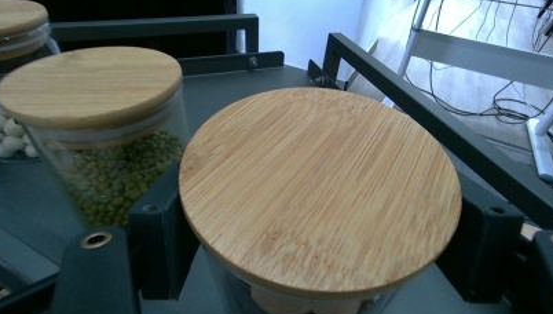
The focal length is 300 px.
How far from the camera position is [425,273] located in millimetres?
158

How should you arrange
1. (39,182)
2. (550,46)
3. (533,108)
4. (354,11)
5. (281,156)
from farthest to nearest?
(550,46), (533,108), (354,11), (39,182), (281,156)

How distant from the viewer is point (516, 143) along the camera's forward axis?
1.477 metres

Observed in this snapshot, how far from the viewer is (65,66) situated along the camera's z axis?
128mm

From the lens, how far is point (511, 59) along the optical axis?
1401 mm

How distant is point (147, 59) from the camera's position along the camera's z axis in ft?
0.451

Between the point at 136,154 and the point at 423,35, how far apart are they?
1724mm

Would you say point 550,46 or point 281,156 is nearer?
point 281,156

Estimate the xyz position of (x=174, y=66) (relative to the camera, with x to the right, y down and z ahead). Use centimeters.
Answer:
(-4.6, -4.0, 13.3)

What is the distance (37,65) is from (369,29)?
6.407 ft

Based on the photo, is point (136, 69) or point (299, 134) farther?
point (136, 69)

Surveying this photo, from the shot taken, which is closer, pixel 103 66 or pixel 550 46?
pixel 103 66

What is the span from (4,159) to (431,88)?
2021mm

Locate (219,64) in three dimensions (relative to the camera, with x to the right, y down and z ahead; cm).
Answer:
(-6.0, -9.7, 31.3)

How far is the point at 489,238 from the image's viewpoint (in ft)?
0.205

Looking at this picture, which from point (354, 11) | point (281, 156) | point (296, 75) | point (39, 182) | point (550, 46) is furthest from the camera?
point (550, 46)

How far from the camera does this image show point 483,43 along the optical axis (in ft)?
4.640

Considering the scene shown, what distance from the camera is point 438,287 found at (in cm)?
15.2

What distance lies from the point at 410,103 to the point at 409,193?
0.152 m

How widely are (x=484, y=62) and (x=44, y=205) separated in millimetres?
1807

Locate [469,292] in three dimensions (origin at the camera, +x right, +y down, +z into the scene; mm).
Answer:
(44, 31, 68)

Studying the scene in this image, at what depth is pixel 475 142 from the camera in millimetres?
156

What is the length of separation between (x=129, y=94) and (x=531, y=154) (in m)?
1.833
